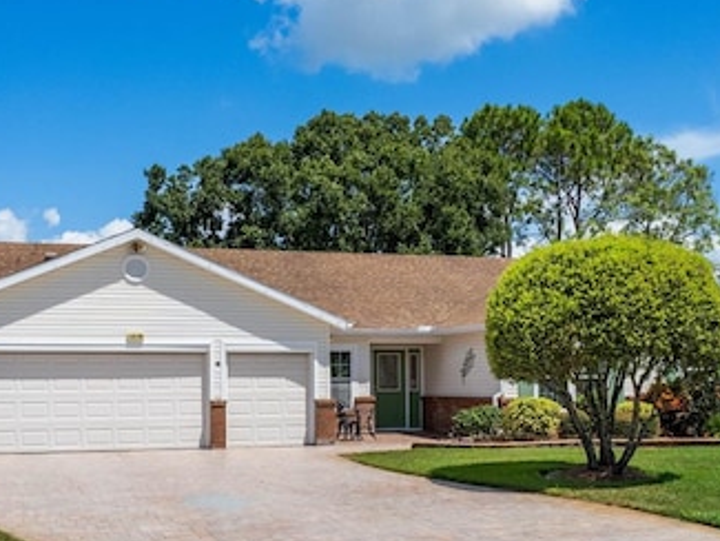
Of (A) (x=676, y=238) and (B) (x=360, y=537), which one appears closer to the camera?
(B) (x=360, y=537)

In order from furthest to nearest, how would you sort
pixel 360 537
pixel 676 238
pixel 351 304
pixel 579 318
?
pixel 676 238 > pixel 351 304 > pixel 579 318 > pixel 360 537

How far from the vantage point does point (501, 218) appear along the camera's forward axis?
4219cm

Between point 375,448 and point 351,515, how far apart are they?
9176 mm

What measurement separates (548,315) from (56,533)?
729 cm

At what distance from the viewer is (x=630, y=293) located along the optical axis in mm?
14582

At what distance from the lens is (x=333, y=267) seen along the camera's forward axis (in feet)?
96.6

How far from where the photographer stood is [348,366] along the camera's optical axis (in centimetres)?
2573

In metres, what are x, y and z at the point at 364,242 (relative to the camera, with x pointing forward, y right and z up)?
(40.46, 0.15, 1.07)

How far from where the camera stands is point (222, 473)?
1754cm

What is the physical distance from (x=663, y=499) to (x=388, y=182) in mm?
27921

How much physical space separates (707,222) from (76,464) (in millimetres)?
26417

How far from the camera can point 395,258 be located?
102ft

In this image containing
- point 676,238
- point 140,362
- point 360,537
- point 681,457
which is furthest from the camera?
point 676,238

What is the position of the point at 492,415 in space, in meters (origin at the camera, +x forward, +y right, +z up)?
(22.87, 2.92, -3.21)

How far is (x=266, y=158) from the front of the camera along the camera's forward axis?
41452mm

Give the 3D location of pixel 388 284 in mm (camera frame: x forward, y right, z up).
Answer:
(28714, 785, -407)

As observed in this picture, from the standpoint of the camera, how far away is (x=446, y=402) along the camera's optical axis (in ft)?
85.1

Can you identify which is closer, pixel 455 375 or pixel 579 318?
pixel 579 318

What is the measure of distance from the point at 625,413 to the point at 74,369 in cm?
1217

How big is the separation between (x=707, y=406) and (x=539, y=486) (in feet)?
28.1

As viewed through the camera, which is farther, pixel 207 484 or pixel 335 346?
pixel 335 346

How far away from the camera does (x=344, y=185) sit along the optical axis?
40944 mm
